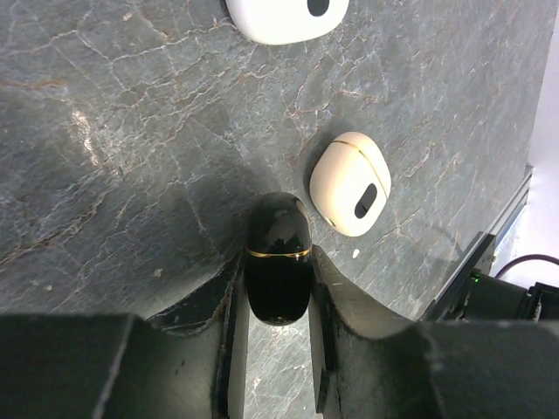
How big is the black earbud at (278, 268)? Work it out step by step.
Actual span ≈ 4.7 cm
Edges: (278, 192), (278, 325)
Span in pixels = 325 - 192 = 133 px
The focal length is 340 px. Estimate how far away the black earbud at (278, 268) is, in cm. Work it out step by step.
Depth = focal length · actual span / span in pixels = 340 · 4.7 / 133 = 12.0 cm
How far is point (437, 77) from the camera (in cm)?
24.5
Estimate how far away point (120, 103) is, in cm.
10.1
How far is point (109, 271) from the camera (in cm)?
11.2
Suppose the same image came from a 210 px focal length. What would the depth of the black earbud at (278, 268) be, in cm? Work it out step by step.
Depth = focal length · actual span / span in pixels = 210 · 4.7 / 133 = 7.4 cm
